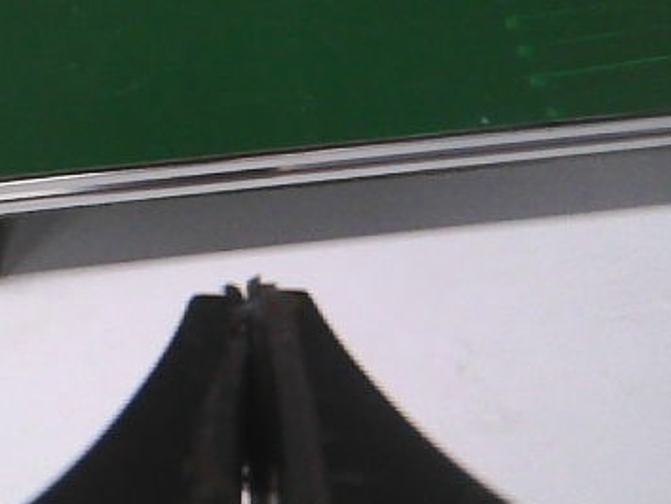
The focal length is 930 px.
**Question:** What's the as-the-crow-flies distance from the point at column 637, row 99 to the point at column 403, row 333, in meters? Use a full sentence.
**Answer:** A straight line from the point at column 637, row 99 to the point at column 403, row 333 would be 0.124 meters long.

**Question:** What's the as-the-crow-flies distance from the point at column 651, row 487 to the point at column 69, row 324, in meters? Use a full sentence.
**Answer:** A straight line from the point at column 651, row 487 to the point at column 69, row 324 would be 0.221 meters long.

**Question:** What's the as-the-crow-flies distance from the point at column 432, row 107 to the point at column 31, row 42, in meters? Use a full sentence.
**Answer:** A straight line from the point at column 432, row 107 to the point at column 31, row 42 would be 0.153 meters long.

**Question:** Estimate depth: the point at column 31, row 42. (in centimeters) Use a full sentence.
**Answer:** The point at column 31, row 42 has a depth from the camera of 34.0 centimeters.

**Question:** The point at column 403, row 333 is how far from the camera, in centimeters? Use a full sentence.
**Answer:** The estimated depth of the point at column 403, row 333 from the camera is 37.7 centimeters.

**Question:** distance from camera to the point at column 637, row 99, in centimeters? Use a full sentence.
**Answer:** The range from the camera to the point at column 637, row 99 is 35.3 centimeters.

